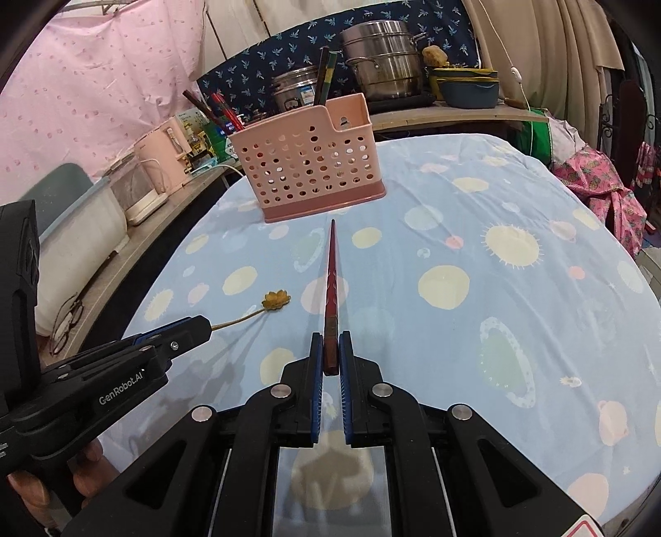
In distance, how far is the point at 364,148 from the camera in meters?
0.299

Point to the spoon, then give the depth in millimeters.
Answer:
[276, 300], 239 millimeters

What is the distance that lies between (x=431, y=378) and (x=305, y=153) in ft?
0.943

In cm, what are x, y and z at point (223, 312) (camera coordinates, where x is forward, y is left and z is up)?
(25.6, 11.6, -3.8)

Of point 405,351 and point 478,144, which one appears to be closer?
point 405,351

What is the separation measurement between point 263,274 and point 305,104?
2.868 ft

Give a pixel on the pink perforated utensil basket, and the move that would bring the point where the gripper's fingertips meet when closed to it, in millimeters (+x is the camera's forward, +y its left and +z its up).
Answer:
(308,169), offset (185, 32, 178)

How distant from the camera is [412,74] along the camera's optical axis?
2.178 feet

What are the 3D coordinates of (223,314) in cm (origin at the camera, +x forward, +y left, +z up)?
(25.5, 11.6, -3.9)

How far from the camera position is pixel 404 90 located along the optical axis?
0.701m

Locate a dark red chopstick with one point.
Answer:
(331, 281)

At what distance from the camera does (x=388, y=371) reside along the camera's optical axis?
0.165 metres

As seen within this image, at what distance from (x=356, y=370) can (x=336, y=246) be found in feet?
0.660

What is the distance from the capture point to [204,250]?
1.228ft

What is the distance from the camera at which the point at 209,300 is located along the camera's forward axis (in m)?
0.278

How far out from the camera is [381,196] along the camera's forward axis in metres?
0.334

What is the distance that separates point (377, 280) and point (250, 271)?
15.3 centimetres

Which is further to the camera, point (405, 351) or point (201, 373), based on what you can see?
point (201, 373)

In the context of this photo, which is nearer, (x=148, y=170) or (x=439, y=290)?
(x=439, y=290)

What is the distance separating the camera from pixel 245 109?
3.694 feet
